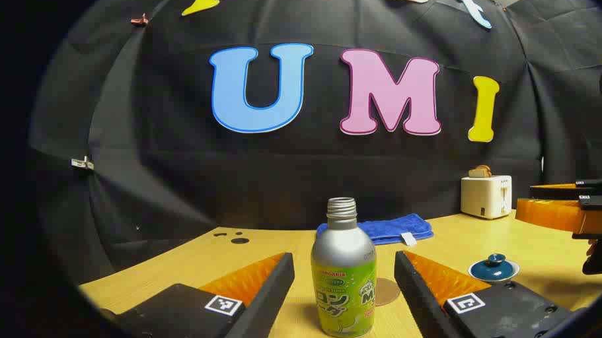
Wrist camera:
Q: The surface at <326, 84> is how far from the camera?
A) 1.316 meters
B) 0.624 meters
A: B
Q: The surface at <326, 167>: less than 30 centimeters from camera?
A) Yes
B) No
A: B
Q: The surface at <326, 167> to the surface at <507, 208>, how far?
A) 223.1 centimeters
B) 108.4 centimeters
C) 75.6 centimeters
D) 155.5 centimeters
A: C
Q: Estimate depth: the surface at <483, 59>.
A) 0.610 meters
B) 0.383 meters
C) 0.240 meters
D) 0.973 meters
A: A
